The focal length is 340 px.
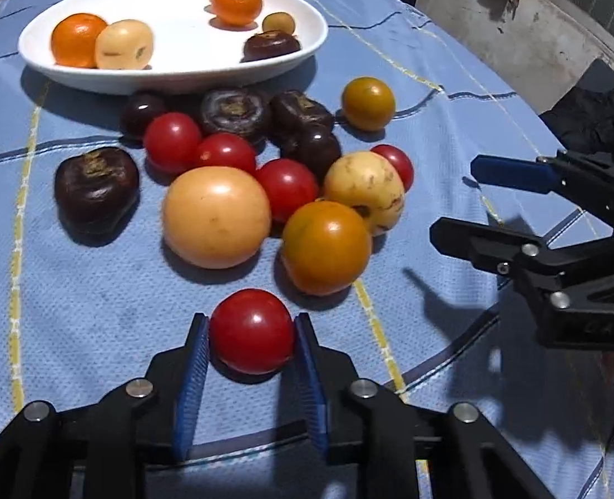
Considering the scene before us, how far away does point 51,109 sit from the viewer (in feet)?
0.532

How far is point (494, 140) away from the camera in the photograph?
0.910 feet

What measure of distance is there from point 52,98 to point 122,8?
0.533 ft

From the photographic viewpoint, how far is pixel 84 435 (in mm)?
56

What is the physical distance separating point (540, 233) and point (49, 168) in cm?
33.9

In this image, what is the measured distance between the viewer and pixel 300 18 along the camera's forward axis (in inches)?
10.31

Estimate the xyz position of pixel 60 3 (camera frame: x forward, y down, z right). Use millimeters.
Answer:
(194, -235, -219)

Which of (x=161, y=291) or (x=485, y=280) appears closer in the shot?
(x=161, y=291)

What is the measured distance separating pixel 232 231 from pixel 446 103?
8.73 inches

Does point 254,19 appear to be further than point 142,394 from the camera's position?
Yes

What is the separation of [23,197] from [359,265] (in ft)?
0.558

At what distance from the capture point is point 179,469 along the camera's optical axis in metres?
0.098

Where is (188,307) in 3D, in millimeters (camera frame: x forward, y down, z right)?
(132, 24, -48)

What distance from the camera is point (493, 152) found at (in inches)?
10.41

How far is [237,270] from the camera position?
0.146 metres

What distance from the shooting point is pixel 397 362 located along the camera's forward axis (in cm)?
14.4

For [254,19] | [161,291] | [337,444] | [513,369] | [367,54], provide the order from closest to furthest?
[337,444] → [161,291] → [513,369] → [254,19] → [367,54]

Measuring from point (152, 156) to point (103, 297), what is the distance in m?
0.071

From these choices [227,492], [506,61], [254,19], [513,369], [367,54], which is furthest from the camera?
[506,61]

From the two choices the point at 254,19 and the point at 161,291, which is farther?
the point at 254,19

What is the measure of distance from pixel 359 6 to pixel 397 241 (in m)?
0.398

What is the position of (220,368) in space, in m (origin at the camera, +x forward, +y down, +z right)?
(0.123, 0.046, -0.032)

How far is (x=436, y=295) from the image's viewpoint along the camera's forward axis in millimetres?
169
